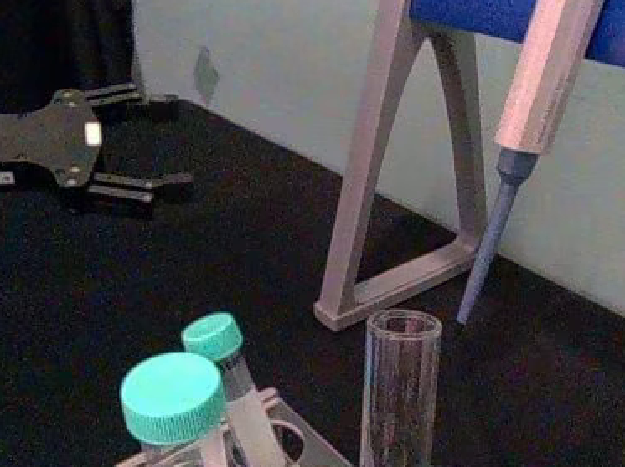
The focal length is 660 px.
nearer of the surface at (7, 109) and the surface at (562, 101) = surface at (562, 101)
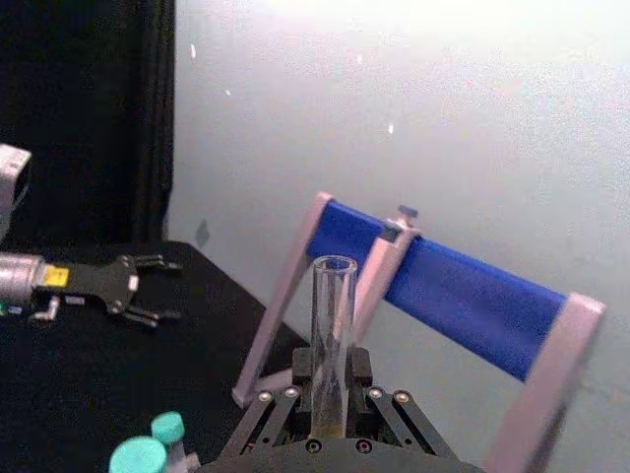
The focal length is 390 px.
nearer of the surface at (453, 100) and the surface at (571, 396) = surface at (571, 396)
